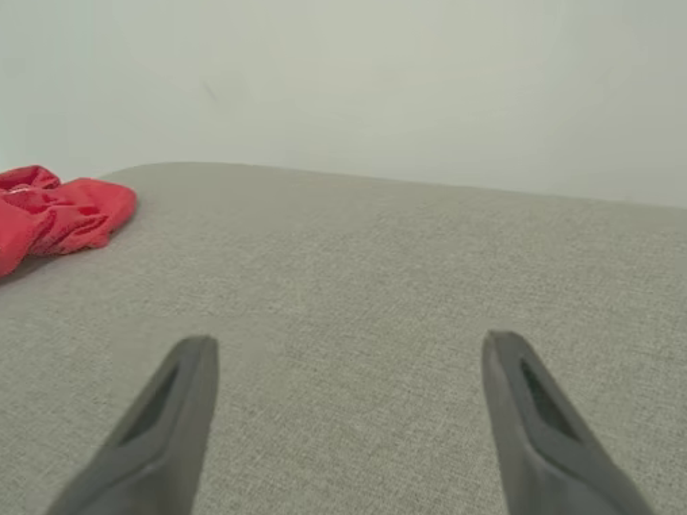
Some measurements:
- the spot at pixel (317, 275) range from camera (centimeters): 34.6
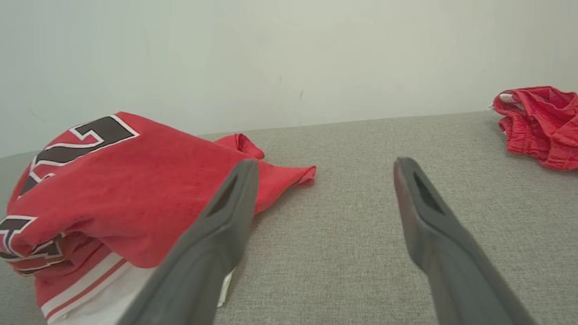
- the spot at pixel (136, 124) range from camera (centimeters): 27.6
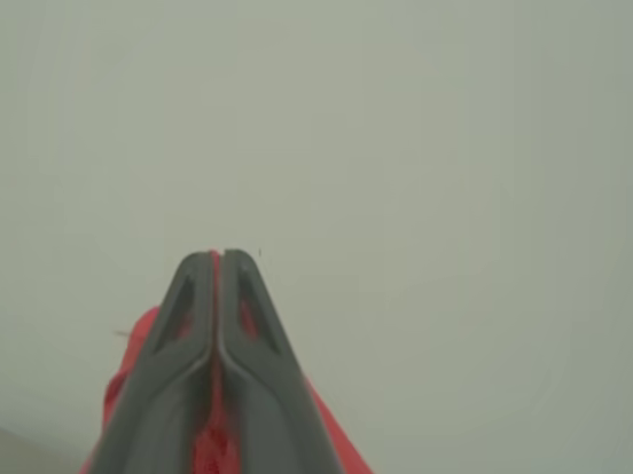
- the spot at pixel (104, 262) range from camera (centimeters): 70.4
